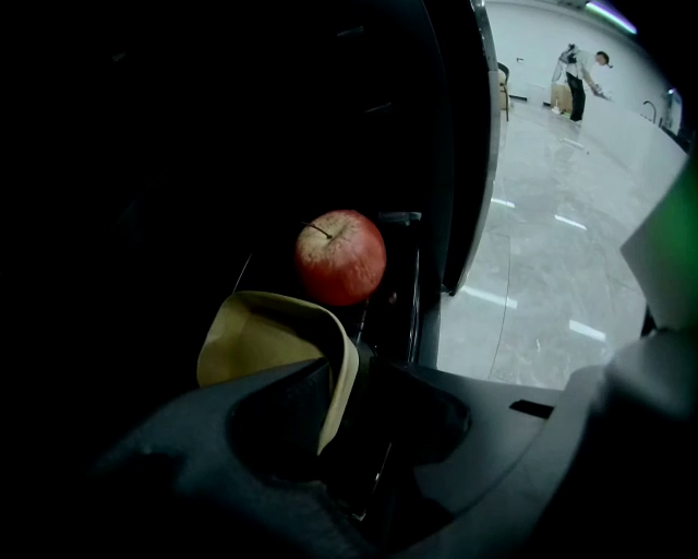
Range to the surface at (407, 223)?
(A) 28.5cm
(B) 19.1cm
(B)
Range to the surface at (408, 225)?
(A) 57.9cm
(B) 100.9cm
(C) 33.2cm
(D) 19.0cm
(D)
The surface at (407, 223) from the surface at (408, 225), distance?
0.3cm
